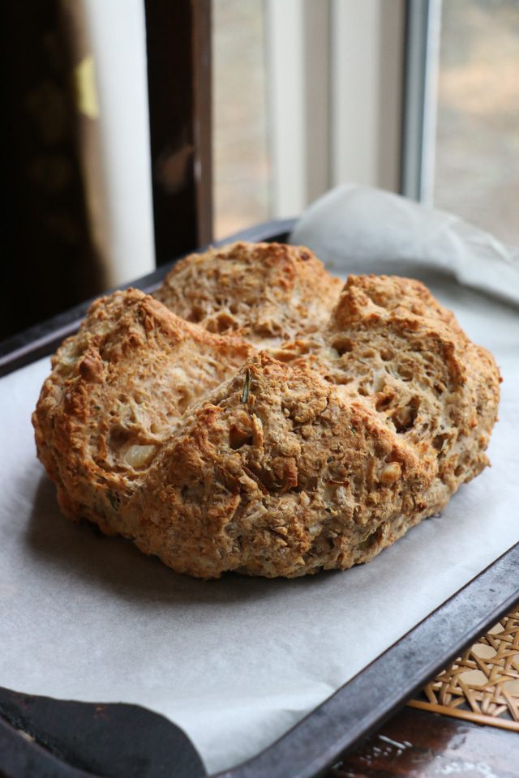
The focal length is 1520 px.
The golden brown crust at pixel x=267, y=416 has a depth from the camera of 63.2 cm.
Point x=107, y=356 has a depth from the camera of 68.0 cm.
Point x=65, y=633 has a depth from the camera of 62.4 cm.
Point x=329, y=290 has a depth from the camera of 75.7 cm.
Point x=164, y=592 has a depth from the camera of 64.4 cm.
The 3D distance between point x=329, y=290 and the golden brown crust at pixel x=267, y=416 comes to 14.3 cm.
